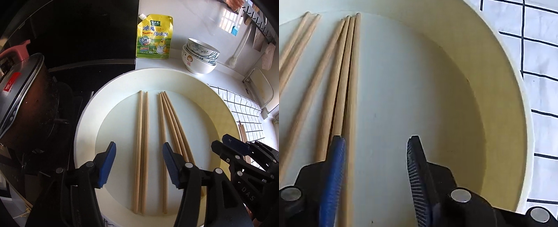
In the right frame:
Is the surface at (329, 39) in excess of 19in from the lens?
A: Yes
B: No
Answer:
B
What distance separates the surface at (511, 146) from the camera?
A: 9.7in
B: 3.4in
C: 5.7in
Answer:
C
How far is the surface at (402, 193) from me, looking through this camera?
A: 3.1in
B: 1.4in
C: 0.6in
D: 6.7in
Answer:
D
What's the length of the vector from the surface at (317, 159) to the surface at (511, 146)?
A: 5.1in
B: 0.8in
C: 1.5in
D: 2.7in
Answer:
A
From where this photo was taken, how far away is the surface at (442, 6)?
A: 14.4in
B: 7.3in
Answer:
B
